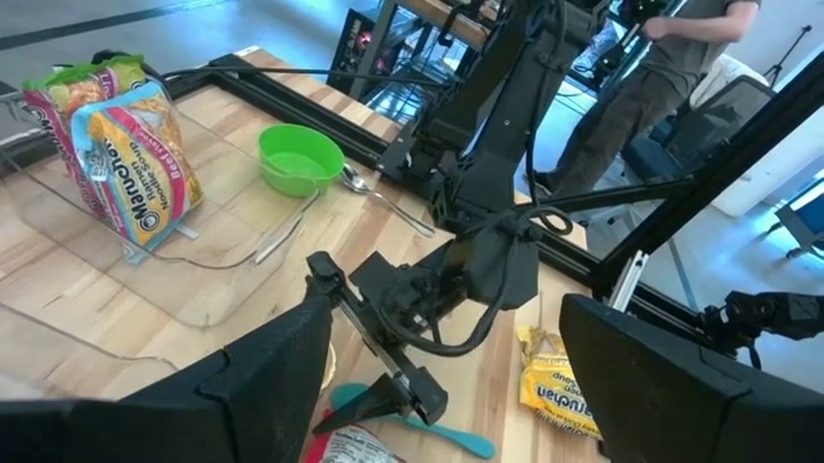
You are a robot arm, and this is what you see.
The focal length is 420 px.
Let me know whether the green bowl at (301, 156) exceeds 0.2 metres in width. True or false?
false

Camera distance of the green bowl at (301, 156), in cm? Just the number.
61.3

